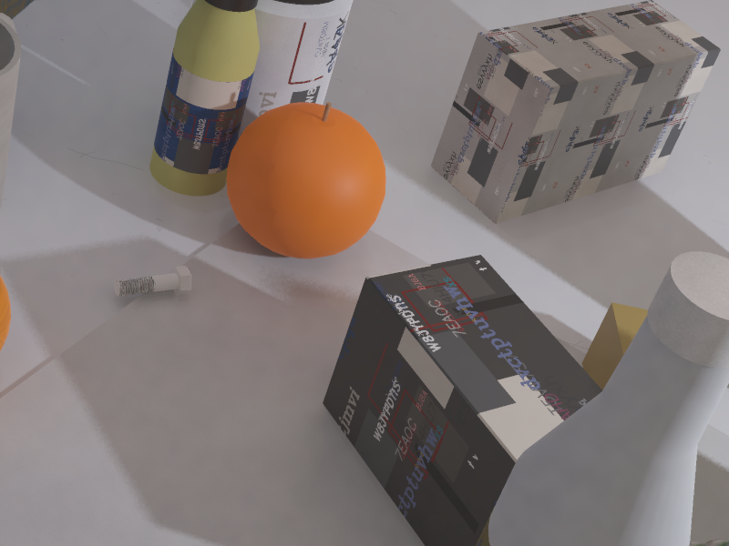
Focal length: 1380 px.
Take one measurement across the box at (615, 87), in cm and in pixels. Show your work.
True size ≈ 18.2 cm
Opposite edges: (438, 143), (717, 56)
Size in the image = √((717 - 438)² + (143 - 56)²) = 292 px
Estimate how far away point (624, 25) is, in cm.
82.8
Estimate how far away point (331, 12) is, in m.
0.737
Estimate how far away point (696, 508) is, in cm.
65.6
